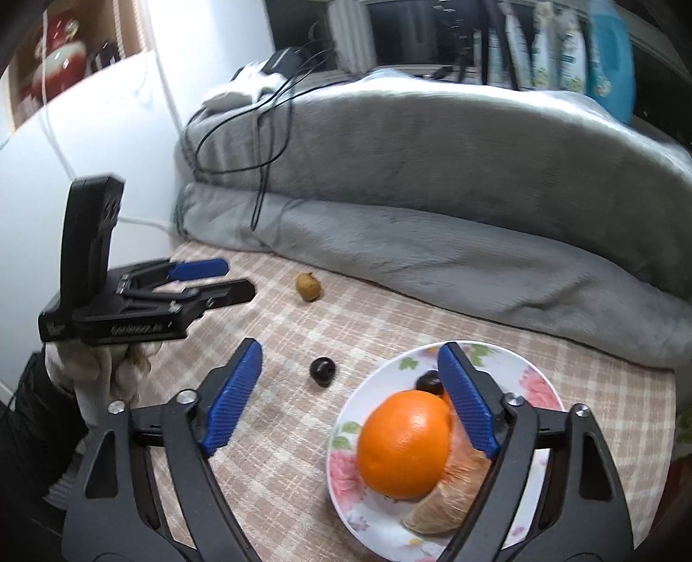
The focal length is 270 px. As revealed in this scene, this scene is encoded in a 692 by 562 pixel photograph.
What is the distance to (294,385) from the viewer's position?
0.743 ft

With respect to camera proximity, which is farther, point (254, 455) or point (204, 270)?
point (204, 270)

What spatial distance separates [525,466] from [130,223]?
0.559m

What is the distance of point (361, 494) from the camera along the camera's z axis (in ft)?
0.436

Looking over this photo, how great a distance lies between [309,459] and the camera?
17.4 cm

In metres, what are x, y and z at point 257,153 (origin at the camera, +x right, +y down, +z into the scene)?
(-0.123, -0.163, 0.323)

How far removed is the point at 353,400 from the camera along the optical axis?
0.178m

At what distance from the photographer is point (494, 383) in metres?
0.081

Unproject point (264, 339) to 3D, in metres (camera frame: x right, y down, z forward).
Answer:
(-0.088, 0.071, 0.268)

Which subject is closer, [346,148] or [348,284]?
[346,148]

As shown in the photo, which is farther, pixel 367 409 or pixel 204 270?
pixel 204 270

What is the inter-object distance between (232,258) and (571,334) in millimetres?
449

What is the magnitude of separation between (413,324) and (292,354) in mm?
123

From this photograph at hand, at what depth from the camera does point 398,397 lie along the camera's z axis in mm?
152

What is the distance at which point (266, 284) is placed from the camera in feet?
1.077

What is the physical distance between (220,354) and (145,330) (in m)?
0.155

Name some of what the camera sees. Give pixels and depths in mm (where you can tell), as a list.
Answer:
- dark plum (322, 371): 217 mm
- plate (532, 376): 159 mm
- dark berry (428, 383): 173 mm
- peeled pale segment (450, 506)

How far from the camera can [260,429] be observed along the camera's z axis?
0.197m
